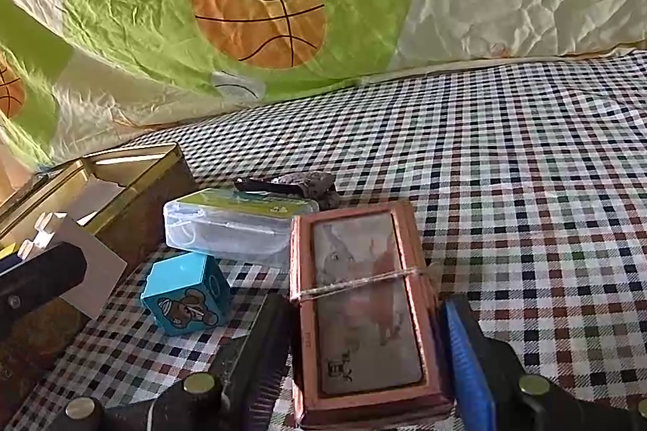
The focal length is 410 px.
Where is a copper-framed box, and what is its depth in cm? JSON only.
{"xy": [420, 397], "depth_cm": 9.3}
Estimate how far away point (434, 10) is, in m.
0.405
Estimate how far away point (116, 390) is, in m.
0.173
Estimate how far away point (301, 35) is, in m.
0.431
